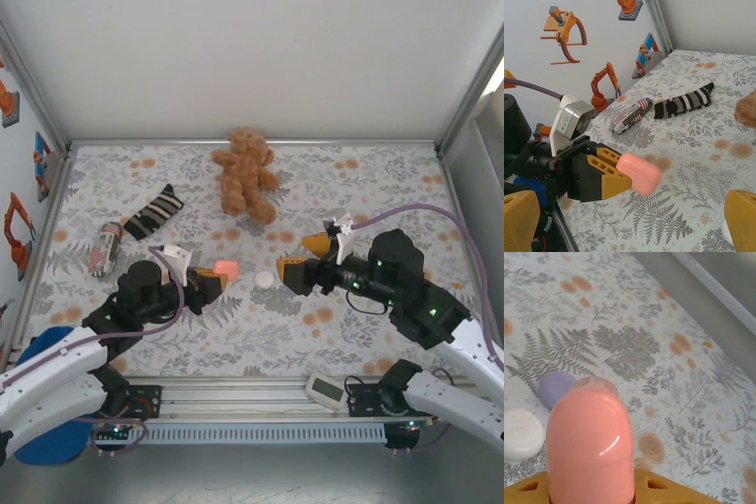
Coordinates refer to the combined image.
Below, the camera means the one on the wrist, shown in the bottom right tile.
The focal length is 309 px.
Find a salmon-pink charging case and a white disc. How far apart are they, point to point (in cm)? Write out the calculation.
Salmon-pink charging case: at (589, 459), depth ~ 6.6 cm
White disc: at (516, 433), depth ~ 26.8 cm
Gap across the image ~ 7.1 cm
Depth gap = 26.8 - 6.6 = 20.2 cm
Total distance = sqrt(gap across the image**2 + depth gap**2) = sqrt(7.1**2 + 20.2**2) = 21.4 cm
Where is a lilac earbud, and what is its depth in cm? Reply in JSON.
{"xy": [552, 386], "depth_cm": 32.5}
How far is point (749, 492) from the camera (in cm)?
41.3
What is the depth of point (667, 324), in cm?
60.3
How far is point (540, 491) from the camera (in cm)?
7.8
